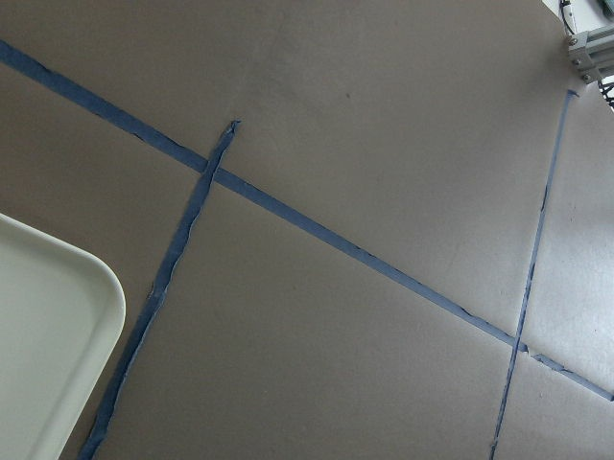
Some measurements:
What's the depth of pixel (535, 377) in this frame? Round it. I'd estimate 52 centimetres.
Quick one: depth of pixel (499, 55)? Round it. Estimated at 48 centimetres.
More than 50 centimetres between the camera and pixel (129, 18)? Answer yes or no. No.
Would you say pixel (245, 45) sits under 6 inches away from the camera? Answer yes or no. No.
